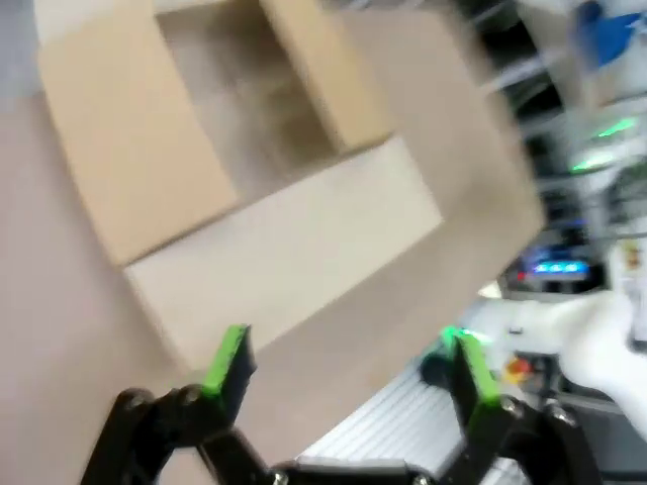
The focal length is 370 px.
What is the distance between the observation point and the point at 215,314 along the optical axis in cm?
31.6

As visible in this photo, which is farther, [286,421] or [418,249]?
[418,249]

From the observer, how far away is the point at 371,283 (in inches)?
21.11

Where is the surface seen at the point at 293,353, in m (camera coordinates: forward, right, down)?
(0.474, -0.040, 0.140)

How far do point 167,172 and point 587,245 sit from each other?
1.75 metres

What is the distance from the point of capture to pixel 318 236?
0.37 m

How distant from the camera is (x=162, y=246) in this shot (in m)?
0.30

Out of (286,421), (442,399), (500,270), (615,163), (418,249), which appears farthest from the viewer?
(615,163)

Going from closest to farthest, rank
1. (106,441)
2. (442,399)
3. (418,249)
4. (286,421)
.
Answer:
1. (106,441)
2. (286,421)
3. (418,249)
4. (442,399)

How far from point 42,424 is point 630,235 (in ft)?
6.49

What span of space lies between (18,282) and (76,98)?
0.724 feet

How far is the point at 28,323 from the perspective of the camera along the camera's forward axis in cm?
31.8

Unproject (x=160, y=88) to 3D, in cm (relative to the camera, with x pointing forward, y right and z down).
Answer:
(29.3, -15.1, -14.7)

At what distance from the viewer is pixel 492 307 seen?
2.462ft

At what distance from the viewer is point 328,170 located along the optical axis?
38.7 centimetres

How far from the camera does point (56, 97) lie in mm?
255

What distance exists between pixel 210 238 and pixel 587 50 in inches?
76.71

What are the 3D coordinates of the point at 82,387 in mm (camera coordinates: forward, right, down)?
(344, -284, 164)

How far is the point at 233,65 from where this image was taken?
449 millimetres

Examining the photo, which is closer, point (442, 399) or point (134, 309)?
point (134, 309)

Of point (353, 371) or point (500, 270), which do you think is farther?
point (500, 270)

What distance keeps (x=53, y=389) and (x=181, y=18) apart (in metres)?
0.47

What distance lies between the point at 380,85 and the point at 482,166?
0.897 feet
